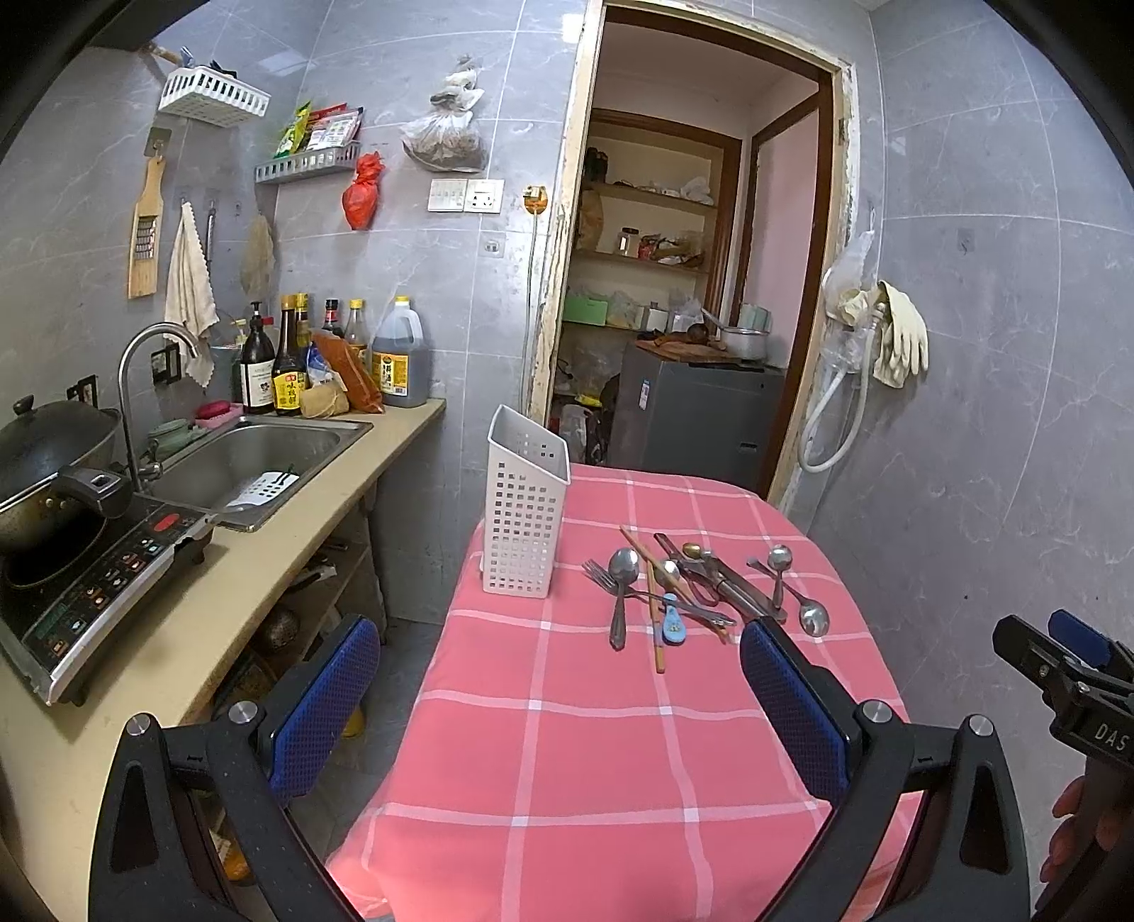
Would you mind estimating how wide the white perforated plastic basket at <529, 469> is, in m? Around 0.070 m, I'd say.
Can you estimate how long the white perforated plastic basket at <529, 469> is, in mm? 189 mm.
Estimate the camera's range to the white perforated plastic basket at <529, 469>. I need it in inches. Depth: 14.9 in.
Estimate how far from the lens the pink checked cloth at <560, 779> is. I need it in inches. Roughly 9.6 in.
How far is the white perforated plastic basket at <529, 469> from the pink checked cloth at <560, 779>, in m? It's about 0.250 m.
